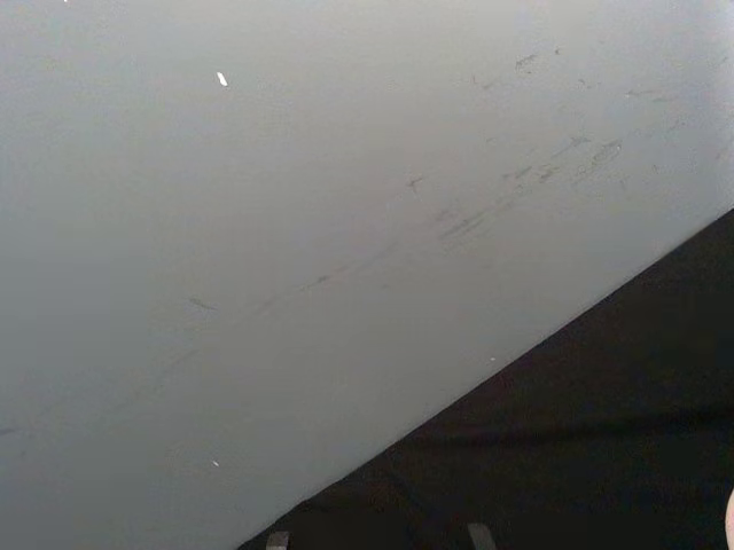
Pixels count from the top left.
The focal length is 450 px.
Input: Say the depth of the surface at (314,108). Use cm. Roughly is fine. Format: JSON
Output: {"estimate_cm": 37}
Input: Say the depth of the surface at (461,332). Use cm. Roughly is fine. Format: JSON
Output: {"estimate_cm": 46}
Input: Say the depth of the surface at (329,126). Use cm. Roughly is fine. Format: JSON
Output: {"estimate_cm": 38}
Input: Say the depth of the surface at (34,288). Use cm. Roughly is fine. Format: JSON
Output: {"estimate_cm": 32}
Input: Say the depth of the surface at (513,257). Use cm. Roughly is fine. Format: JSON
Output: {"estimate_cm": 46}
